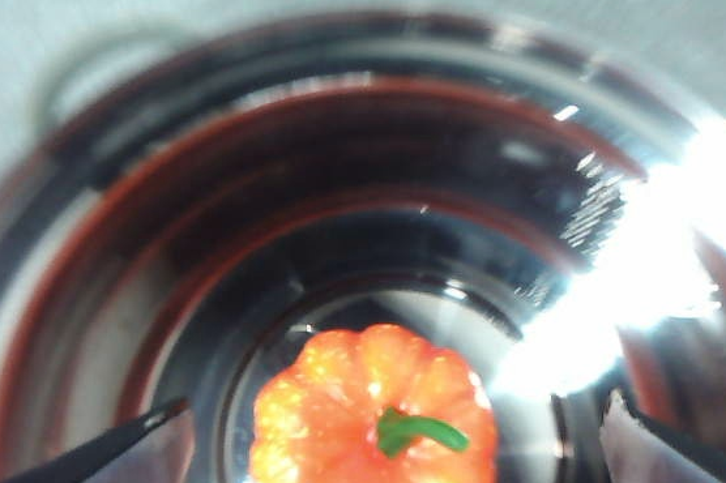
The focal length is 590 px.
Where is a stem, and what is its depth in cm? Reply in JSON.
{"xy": [398, 428], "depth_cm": 16.6}
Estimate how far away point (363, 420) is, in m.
0.18
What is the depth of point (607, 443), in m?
0.11
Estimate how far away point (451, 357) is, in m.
0.19
